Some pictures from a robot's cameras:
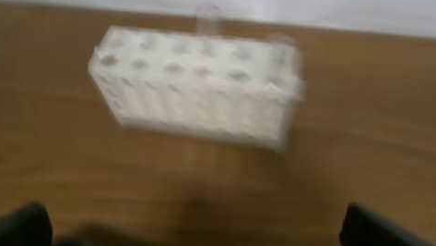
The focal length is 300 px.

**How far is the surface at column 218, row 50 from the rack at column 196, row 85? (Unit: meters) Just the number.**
0.043

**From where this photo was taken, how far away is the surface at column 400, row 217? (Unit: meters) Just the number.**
0.285

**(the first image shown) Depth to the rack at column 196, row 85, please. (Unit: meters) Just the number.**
0.270

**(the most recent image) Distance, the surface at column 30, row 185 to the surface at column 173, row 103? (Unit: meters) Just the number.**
0.179

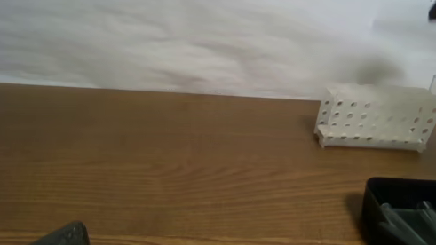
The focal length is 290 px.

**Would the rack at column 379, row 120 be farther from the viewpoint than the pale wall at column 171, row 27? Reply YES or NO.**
NO

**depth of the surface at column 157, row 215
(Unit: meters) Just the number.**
0.324

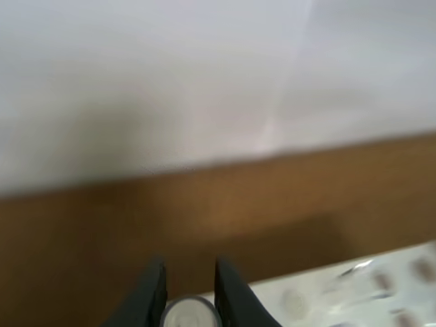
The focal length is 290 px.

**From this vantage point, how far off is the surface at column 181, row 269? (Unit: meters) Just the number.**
0.269

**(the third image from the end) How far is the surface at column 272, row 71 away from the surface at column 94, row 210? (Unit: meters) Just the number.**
0.217

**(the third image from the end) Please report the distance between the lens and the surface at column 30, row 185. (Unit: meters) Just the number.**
0.306

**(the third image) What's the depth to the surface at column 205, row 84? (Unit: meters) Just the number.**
0.239

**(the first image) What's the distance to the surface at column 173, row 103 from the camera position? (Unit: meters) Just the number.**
0.299

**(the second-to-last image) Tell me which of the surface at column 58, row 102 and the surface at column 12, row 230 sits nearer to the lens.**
surface at column 12, row 230

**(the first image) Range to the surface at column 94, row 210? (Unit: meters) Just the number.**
0.290

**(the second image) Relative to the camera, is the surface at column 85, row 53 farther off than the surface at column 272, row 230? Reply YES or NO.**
YES

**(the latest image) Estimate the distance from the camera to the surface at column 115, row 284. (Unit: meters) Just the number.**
0.255

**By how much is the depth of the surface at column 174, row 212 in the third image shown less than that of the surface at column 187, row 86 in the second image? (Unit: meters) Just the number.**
0.335

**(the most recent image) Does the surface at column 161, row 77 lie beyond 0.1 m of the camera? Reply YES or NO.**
YES

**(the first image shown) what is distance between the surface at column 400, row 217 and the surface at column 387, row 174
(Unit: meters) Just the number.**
0.044

